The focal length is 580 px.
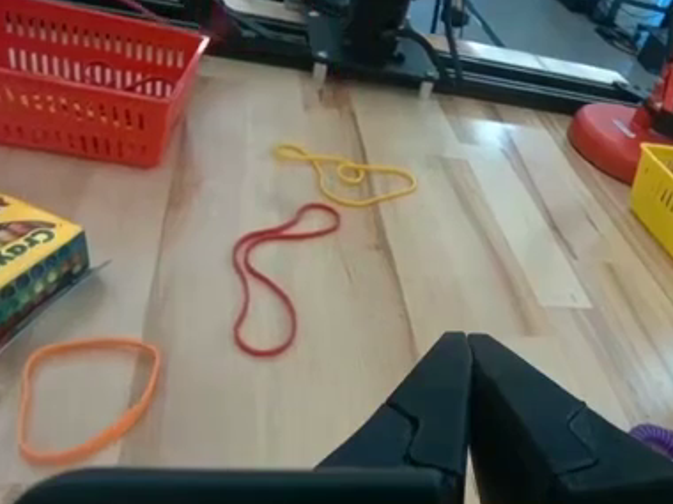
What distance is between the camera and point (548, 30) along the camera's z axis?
130.29 inches

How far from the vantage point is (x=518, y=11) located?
11.559 feet

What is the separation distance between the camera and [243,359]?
288 millimetres

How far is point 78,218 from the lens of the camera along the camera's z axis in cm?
34.7

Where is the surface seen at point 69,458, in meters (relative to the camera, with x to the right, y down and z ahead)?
(-0.102, 0.081, 0.239)

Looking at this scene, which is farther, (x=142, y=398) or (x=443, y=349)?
(x=142, y=398)

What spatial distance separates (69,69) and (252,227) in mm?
200

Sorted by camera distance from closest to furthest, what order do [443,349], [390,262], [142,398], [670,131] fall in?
[443,349] → [142,398] → [390,262] → [670,131]

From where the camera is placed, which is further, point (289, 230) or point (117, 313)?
point (289, 230)

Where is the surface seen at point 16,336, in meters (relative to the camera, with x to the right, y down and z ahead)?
(-0.141, 0.038, 0.278)

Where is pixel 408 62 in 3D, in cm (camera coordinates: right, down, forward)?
(7.3, -19.0, 57.1)

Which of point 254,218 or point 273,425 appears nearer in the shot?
point 273,425

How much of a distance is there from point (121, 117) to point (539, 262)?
28.6 cm

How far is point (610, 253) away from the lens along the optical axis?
16.53 inches

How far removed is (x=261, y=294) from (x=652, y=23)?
411.0cm

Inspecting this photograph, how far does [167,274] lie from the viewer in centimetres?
32.4

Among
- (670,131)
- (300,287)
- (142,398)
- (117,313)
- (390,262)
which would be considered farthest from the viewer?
(670,131)

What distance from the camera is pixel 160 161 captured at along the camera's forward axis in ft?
1.321

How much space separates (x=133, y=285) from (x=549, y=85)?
1.767 feet

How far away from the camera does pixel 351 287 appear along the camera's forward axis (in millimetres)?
341

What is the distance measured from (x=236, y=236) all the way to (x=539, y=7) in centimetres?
396.0

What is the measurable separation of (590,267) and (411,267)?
0.470ft

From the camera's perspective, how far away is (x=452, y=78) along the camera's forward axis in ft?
1.917
